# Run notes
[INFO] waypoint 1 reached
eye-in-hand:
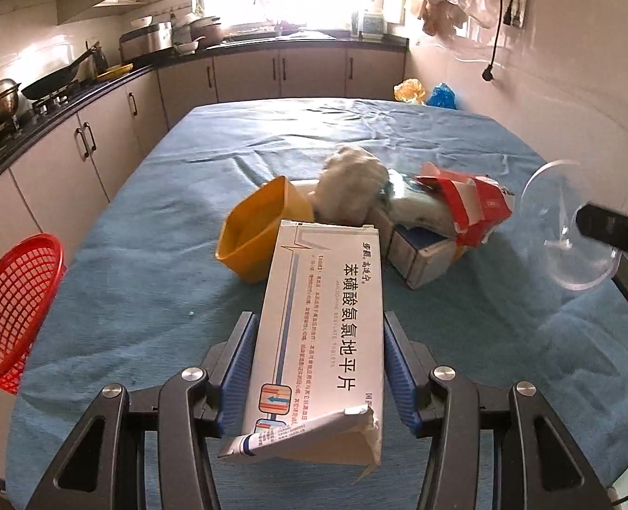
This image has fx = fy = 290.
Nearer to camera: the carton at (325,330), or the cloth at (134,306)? carton
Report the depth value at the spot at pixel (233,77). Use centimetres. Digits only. 131.8
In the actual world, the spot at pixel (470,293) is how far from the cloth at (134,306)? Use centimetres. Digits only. 25.5
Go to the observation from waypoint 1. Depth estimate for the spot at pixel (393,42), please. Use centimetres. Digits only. 130.5
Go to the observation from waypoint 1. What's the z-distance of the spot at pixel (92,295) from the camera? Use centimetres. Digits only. 18.4
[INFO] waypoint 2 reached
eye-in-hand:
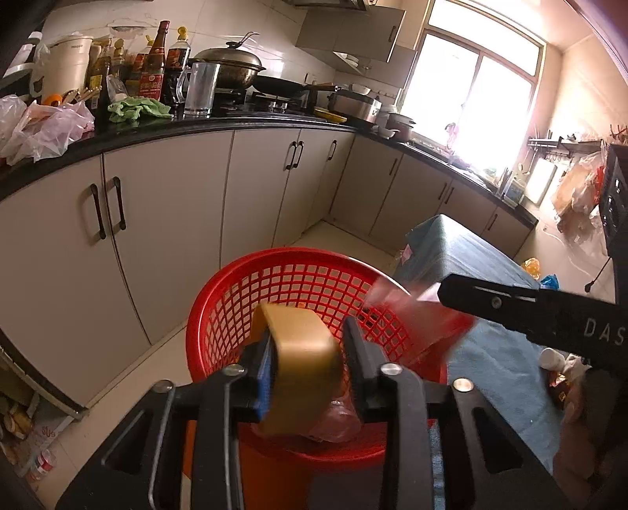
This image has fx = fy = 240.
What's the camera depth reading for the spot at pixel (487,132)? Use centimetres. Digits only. 143.6
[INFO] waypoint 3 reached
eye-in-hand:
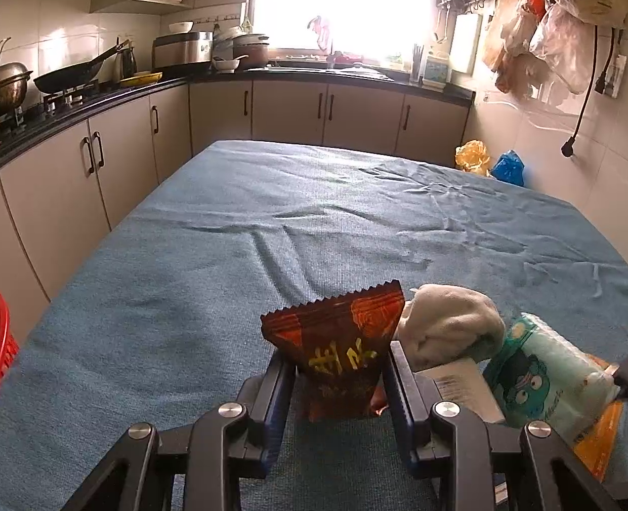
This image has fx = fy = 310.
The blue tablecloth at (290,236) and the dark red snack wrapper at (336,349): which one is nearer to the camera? dark red snack wrapper
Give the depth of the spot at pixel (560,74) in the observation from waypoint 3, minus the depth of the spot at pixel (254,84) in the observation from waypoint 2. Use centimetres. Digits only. -46.0
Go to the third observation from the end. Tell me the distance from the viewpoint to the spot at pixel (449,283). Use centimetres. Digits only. 20.3
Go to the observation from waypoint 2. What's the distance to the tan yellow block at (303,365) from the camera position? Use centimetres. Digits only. 8.6
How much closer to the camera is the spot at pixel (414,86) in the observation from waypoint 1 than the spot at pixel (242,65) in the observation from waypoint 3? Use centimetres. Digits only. 56.2
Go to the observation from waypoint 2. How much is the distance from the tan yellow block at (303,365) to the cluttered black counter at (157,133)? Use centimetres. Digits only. 54.6
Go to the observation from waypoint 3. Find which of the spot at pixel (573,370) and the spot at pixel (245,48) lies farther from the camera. spot at pixel (245,48)
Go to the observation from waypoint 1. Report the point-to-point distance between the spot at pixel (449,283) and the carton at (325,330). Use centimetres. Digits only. 13.8
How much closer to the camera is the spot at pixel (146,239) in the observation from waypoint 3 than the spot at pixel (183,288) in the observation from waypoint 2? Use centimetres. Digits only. 49.0
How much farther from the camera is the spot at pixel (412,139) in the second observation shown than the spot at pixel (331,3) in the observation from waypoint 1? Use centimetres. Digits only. 37.2
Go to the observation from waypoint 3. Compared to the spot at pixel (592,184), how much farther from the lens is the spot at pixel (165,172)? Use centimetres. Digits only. 83.7
